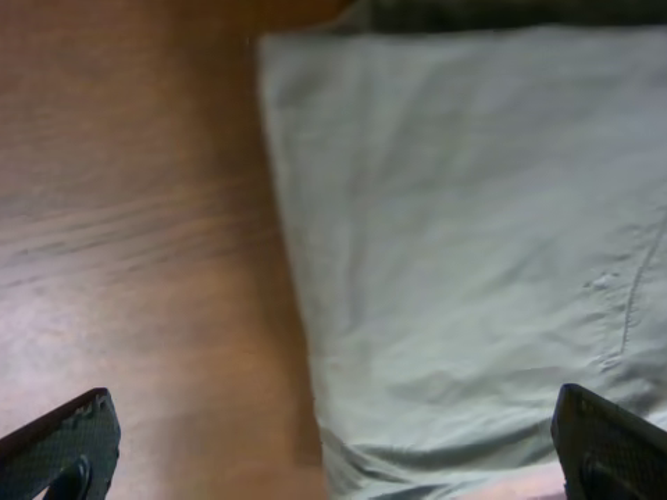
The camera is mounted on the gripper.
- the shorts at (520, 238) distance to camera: 0.22 meters.
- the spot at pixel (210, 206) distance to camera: 0.19 meters.
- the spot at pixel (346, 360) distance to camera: 0.24 meters.
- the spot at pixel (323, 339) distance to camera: 0.23 meters.
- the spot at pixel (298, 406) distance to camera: 0.27 meters.
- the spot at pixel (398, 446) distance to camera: 0.28 meters.
